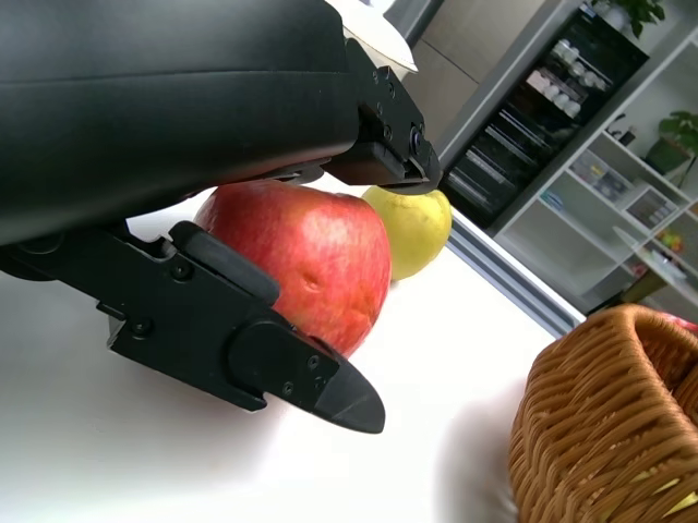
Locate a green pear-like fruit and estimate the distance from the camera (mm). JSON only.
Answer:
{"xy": [414, 224], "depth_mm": 238}

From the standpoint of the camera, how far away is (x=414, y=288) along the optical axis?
0.956 ft

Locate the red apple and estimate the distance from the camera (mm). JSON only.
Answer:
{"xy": [305, 256], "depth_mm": 121}

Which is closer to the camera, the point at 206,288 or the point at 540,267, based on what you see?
the point at 206,288

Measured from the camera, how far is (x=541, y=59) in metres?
3.15

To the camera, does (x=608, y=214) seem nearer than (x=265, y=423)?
No

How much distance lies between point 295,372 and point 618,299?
298.0 cm

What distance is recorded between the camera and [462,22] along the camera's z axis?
3111 mm

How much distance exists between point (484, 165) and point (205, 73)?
145.94 inches

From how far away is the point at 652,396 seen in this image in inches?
4.98

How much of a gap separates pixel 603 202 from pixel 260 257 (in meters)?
3.82

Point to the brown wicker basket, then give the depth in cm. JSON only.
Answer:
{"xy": [601, 426], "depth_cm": 13.3}

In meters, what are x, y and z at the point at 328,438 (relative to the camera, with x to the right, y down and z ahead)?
(-0.010, 0.065, 0.157)

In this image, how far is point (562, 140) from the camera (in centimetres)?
332.5

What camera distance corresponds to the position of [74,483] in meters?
0.10

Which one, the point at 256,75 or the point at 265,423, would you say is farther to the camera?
the point at 265,423

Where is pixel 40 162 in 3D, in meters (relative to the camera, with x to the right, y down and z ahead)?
(-0.039, -0.012, 0.053)

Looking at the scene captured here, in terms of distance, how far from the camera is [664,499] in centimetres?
11.1

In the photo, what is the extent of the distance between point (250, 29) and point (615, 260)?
400.6 centimetres

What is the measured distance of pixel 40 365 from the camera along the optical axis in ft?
0.39
